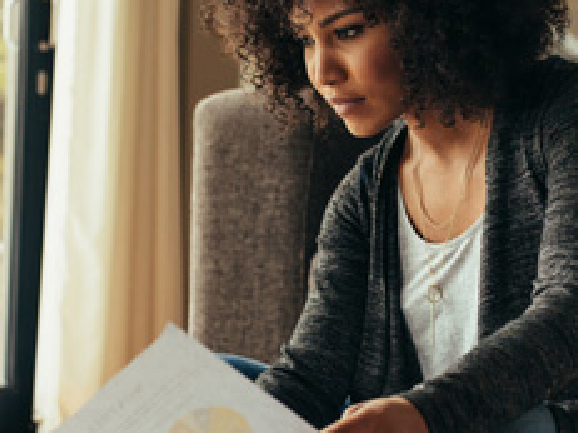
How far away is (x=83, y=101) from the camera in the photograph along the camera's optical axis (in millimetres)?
3454

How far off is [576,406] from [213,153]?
962mm

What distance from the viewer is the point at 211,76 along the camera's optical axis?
396 centimetres

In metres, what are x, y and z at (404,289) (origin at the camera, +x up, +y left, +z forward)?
(-0.07, -0.11, 1.33)

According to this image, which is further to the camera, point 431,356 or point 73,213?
point 73,213

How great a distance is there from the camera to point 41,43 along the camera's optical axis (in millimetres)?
3589

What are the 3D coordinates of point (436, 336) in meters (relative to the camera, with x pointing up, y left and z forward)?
(-0.11, -0.14, 1.30)

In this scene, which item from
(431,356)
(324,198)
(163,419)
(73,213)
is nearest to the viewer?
(163,419)

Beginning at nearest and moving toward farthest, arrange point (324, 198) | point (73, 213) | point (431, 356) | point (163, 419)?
point (163, 419), point (431, 356), point (324, 198), point (73, 213)

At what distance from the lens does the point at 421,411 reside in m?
0.92

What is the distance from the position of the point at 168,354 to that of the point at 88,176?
2.64 m

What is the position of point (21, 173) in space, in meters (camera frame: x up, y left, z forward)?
(0.11, 0.68, 3.58)

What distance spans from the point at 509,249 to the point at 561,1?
11.5 inches

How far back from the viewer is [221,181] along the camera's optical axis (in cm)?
202

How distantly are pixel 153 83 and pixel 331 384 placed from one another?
93.6 inches

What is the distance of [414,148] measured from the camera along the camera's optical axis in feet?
4.55

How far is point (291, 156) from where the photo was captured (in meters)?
1.98

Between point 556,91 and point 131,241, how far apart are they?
7.77 ft

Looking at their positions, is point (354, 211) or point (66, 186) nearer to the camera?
point (354, 211)

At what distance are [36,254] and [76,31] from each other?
585mm

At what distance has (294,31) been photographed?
1438 millimetres

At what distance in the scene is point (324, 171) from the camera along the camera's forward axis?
1991 millimetres
